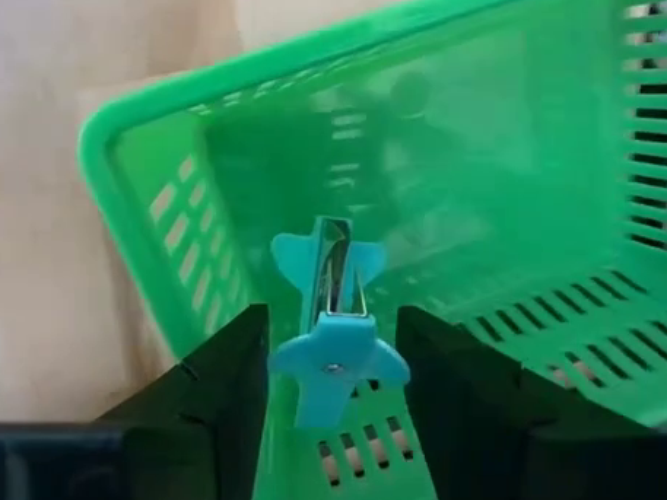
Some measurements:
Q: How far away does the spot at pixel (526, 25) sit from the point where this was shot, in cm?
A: I'd estimate 15.3 centimeters.
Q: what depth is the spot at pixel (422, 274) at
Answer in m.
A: That's 0.176 meters.
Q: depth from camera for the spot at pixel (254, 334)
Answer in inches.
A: The camera is 3.4 inches from the spot at pixel (254, 334).
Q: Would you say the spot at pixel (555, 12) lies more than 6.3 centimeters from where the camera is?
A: Yes
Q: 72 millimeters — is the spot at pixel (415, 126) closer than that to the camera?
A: No
